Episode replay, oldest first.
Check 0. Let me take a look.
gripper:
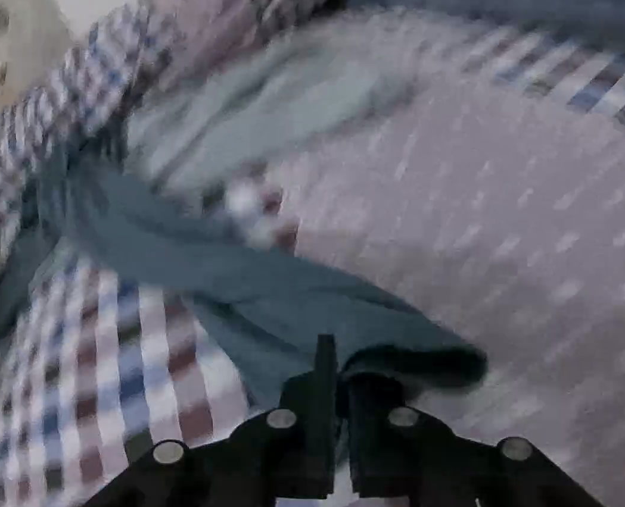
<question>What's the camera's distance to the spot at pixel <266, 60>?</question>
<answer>0.432 m</answer>
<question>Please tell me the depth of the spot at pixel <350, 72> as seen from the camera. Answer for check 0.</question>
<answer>0.370 m</answer>
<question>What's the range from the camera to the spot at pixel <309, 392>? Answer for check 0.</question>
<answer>0.090 m</answer>
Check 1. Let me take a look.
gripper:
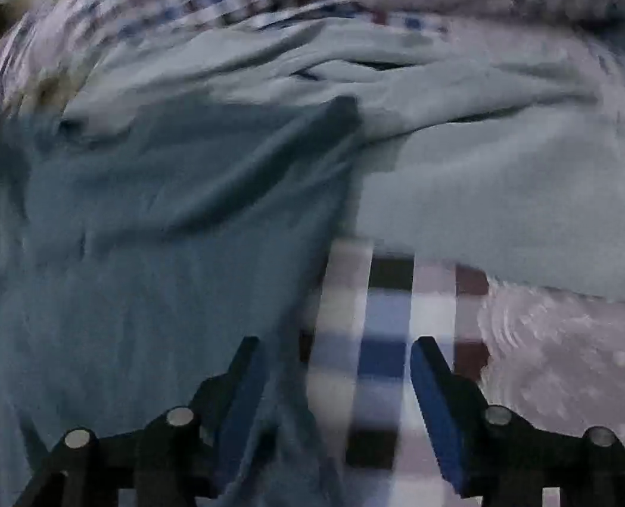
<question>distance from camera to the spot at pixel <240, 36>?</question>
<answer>0.417 m</answer>
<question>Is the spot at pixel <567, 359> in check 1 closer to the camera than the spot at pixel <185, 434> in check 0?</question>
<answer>yes</answer>
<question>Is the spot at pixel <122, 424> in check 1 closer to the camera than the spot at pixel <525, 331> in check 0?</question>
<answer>no</answer>
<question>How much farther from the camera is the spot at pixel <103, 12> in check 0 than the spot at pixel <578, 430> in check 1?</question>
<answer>0.684 m</answer>
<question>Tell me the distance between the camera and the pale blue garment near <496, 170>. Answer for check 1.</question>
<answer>0.210 m</answer>
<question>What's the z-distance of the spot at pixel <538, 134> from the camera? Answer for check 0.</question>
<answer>0.223 m</answer>
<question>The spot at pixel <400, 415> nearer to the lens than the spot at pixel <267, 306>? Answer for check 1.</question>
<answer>yes</answer>
